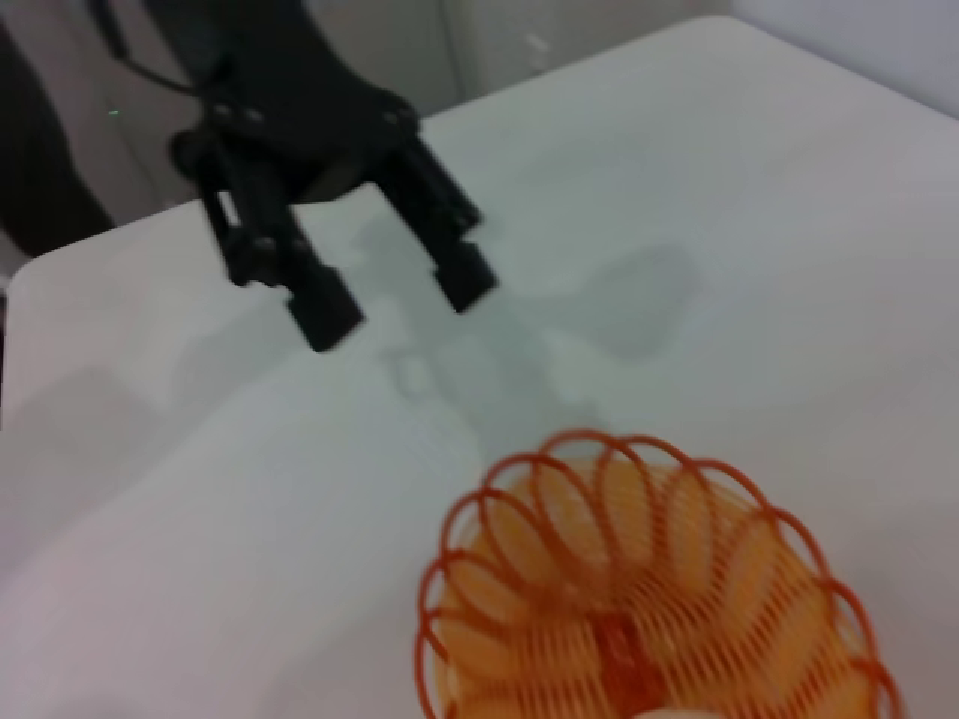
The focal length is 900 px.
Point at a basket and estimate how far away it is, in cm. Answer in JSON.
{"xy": [610, 583], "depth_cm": 34.3}
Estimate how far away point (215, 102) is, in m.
0.283
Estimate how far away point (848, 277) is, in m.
0.488
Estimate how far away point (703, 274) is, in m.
0.511
